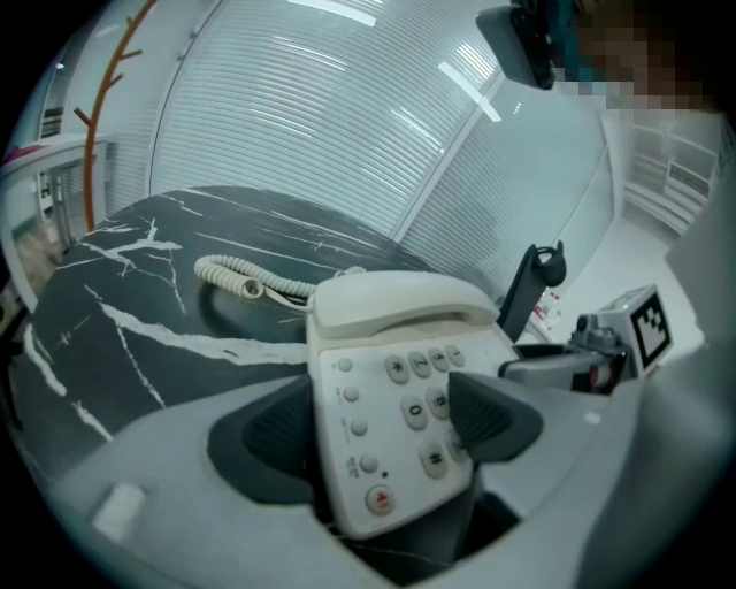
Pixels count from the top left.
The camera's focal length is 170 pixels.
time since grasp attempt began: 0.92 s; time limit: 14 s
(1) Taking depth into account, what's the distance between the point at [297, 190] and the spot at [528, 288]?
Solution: approx 0.957 metres
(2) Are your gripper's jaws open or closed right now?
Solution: Open, around the device
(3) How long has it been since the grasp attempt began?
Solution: 0.92 s
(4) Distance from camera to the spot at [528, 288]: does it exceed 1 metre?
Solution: no
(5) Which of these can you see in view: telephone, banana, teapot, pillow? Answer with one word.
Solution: Telephone
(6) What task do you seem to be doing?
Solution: I seem to be reaching for or gripping a white corded item on the table.
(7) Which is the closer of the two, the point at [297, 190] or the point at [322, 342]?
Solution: The point at [322, 342] is in front.
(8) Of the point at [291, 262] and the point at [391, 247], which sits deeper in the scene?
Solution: The point at [391, 247] sits farther back.
